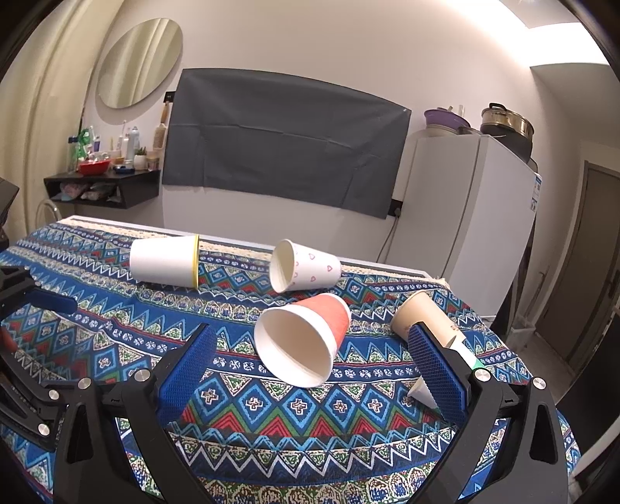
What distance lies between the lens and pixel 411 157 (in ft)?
3.436

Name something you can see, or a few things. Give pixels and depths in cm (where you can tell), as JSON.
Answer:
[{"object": "tan cup", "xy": [424, 319]}, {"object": "green-band cup", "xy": [423, 393]}, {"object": "red cup", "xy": [305, 341], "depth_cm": 19.5}, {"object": "white fridge", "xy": [465, 216], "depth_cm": 69.3}, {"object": "grey sheet", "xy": [282, 140], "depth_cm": 96.3}]

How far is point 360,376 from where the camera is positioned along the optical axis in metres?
0.215

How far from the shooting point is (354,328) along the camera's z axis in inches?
11.39

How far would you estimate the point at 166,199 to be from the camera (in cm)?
100.3

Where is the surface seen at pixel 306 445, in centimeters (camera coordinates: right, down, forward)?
(-0.2, 13.8, 13.7)

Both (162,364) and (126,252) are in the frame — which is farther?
(126,252)

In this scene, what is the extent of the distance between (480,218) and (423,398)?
745 millimetres

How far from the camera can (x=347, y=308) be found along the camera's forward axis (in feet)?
0.808

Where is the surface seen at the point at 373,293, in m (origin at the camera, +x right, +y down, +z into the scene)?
(0.100, 0.055, 0.356)

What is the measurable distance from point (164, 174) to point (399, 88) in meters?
1.227

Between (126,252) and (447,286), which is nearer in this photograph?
(126,252)

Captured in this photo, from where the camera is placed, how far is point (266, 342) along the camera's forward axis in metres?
0.207

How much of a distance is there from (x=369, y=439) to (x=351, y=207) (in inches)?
41.74

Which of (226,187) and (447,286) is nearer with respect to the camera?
(447,286)

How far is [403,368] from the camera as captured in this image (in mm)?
232

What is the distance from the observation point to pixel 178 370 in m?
0.070

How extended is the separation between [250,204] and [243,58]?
0.736 meters
